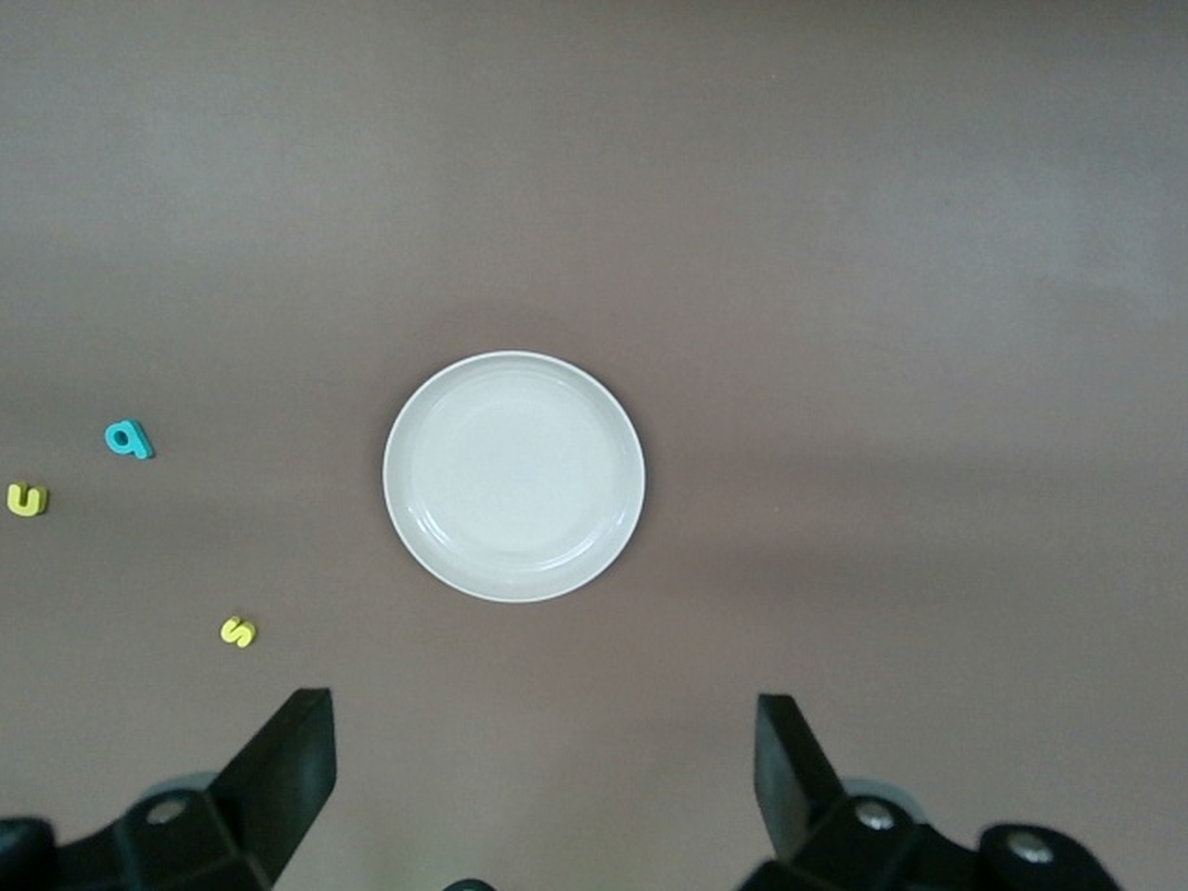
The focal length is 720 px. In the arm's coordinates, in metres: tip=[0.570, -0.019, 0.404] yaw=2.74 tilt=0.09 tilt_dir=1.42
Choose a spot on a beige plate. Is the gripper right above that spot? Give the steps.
Beige plate: at (515, 476)
Spot straight below the gripper: (568, 422)
Error right in the picture ≈ -0.043 m
Error up in the picture ≈ -0.042 m
Picture right, in the arm's axes = (cos(yaw), sin(yaw)) = (cos(2.74), sin(2.74)) = (-0.920, 0.391)
Picture up, in the arm's axes = (-sin(yaw), cos(yaw)) = (-0.391, -0.920)
Move = error right * picture right + error up * picture up = -0.043 * (-0.920, 0.391) + (-0.042) * (-0.391, -0.920) = (0.056, 0.022) m
Target = tip + move = (0.570, -0.019) + (0.056, 0.022) = (0.626, 0.003) m
Length of the move = sqrt(0.056^2 + 0.022^2) = 0.060 m
Lined up (within 0.02 m)? 0.060 >= 0.02, so no
